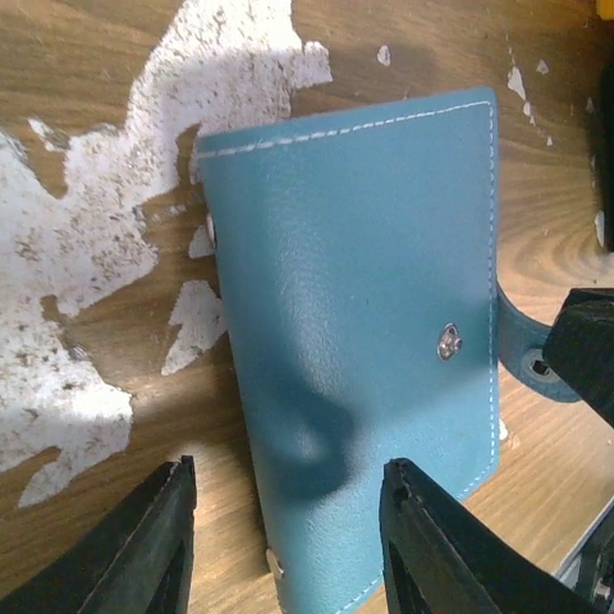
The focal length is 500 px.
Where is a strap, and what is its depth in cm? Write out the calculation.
Location: (522, 335)
Endpoints: (502, 289), (548, 399)
Size in the image = √((548 − 502)² + (399 − 289)²) = 119 px
Real size ≈ 3.0 cm
Distance from the camera = focal length × real size / size in the image = 500 × 3.0 / 119 = 12.6 cm
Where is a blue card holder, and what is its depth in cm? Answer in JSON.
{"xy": [371, 320], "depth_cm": 10.0}
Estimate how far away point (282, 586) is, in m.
0.11
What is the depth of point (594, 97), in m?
0.20
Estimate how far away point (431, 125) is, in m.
0.10
